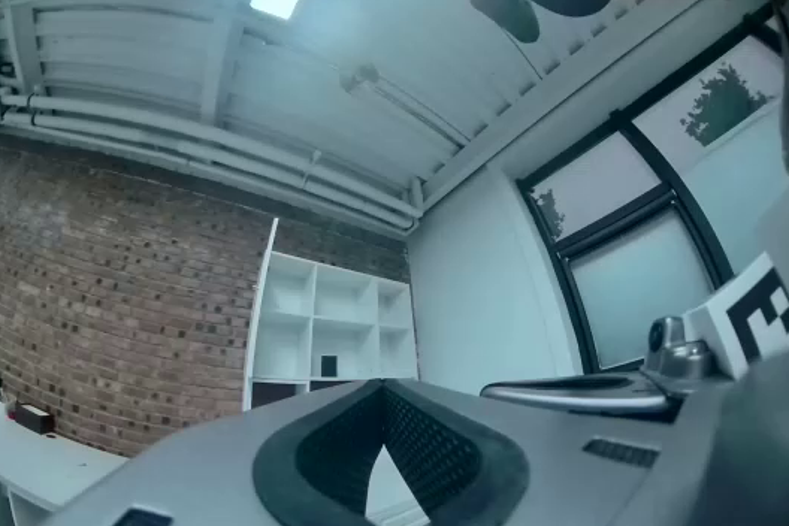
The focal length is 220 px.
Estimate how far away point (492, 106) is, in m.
1.310
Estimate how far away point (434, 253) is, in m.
1.885
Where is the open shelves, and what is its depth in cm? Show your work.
Pixel: (330, 323)
Edges: (255, 328), (414, 337)
Size in the image = sqrt((414 - 255)^2 + (337 - 328)^2) = 159 px
True size: about 98.4 cm
Depth = focal length * true size / size in the image = 220 * 98.4 / 159 = 136.2 cm
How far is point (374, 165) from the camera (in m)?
1.805
